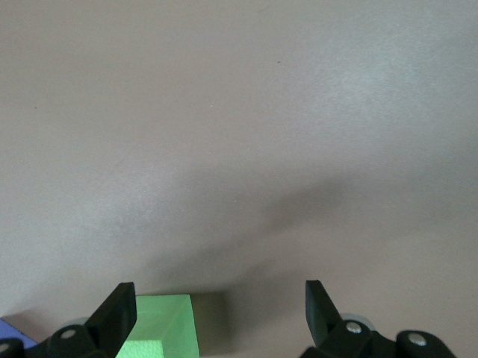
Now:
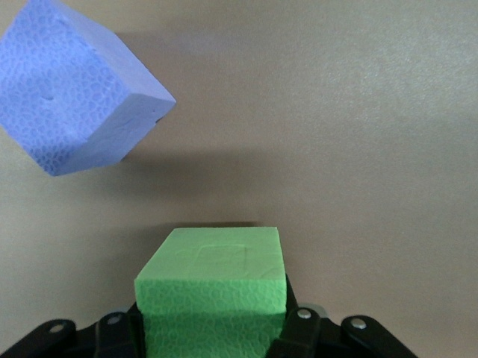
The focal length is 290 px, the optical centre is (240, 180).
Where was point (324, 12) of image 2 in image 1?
[97, 283]
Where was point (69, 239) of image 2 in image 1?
out of view
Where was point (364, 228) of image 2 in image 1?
out of view
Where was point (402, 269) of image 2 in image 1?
out of view
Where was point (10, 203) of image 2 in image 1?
out of view
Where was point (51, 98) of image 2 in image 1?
out of view
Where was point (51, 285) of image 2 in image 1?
out of view
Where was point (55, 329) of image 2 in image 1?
on the gripper
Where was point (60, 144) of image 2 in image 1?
out of view
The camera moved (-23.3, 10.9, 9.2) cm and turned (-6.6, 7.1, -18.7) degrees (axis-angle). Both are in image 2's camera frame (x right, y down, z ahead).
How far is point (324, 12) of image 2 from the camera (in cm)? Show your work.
Match in image 1: (97, 283)
Lens distortion: small
With the camera's turn undone = (97, 283) rotated by (6.6, -7.1, 18.7) degrees = (32, 195)
Parallax in x = 32 − 324 = -292 px
Pixels from centre = 32 − 240 = -208 px
Depth = (focal length × move right − pixels from centre × move ahead) ÷ parallax = (290 × (-23.3) − (-208) × 9.2) ÷ (-292) = (-6757 − (-1913.6)) ÷ (-292) = -4843.4 ÷ (-292) = 16.6 cm
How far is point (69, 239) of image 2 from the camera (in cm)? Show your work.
Match in image 1: out of view, so can't triangulate
Estimated depth ≈ 20.9 cm
